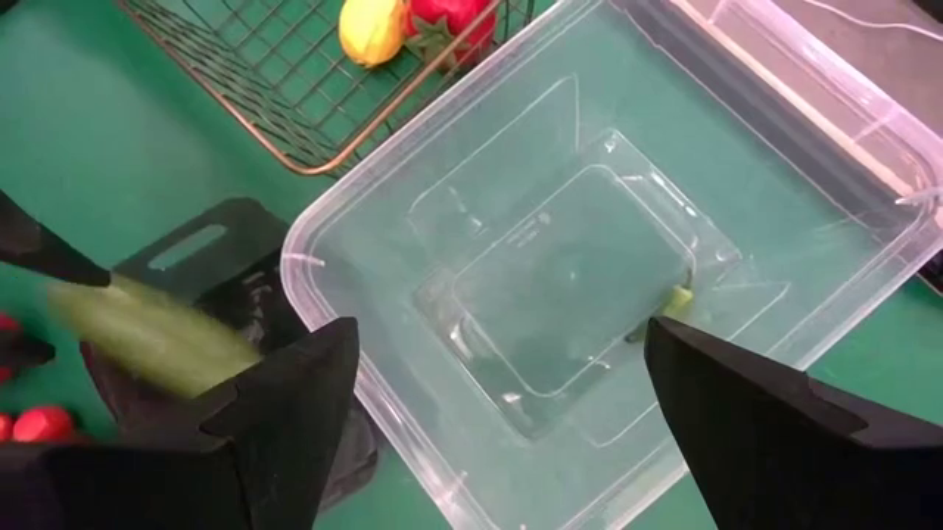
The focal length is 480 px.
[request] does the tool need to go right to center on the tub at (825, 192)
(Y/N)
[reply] Y.
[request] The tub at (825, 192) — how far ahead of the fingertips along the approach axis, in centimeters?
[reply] 23.8
